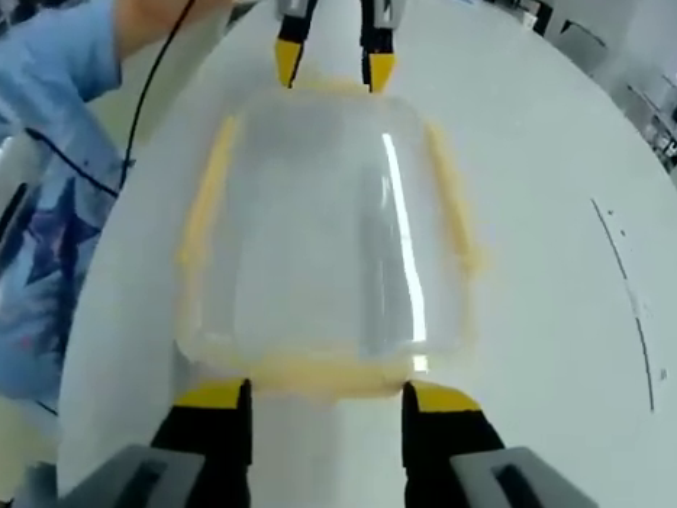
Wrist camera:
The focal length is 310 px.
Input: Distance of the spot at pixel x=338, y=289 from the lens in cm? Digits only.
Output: 21.5
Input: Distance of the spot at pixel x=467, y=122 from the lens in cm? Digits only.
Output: 34.9
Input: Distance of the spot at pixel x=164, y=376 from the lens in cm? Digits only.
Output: 16.9
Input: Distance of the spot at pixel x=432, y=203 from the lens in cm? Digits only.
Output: 26.3
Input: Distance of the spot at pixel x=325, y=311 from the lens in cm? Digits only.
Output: 20.6
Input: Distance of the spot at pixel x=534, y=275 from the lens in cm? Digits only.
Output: 23.8
